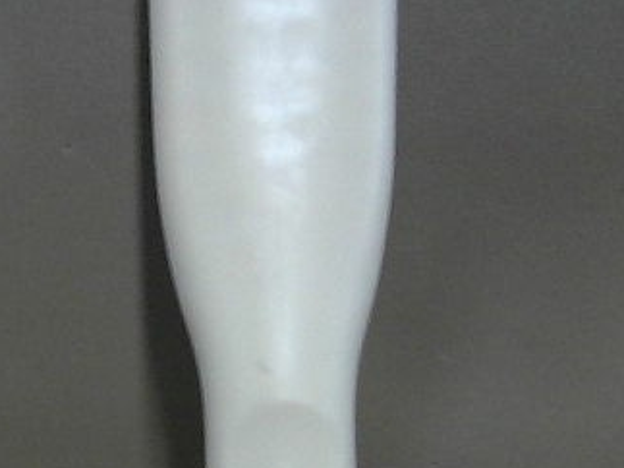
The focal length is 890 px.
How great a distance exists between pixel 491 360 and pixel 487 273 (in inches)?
0.92

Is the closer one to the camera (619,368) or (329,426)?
(329,426)

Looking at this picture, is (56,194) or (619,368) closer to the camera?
(56,194)

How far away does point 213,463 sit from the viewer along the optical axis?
172 millimetres

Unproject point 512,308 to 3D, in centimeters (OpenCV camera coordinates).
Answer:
(5.1, 1.9, 23.7)

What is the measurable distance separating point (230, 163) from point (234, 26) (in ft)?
0.089

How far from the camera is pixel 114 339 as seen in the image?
229 millimetres

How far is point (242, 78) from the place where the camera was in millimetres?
177

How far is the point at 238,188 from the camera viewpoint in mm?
175

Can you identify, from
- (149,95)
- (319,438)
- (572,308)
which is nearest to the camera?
(319,438)

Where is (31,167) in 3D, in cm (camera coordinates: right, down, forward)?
(-7.0, -1.7, 21.9)

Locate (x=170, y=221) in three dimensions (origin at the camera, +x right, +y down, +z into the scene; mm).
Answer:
(-29, -3, 180)

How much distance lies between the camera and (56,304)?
226 mm

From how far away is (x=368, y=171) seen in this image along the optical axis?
0.183 m

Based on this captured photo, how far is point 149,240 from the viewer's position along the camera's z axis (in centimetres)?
22.6

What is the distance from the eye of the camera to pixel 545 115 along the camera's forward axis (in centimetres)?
22.8

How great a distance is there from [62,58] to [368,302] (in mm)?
97

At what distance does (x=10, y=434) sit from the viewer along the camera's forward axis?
232mm

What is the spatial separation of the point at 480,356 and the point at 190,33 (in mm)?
116

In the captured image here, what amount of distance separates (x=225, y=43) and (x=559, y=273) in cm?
11.0

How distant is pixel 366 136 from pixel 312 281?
0.032 meters

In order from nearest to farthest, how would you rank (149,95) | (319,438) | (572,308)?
1. (319,438)
2. (149,95)
3. (572,308)
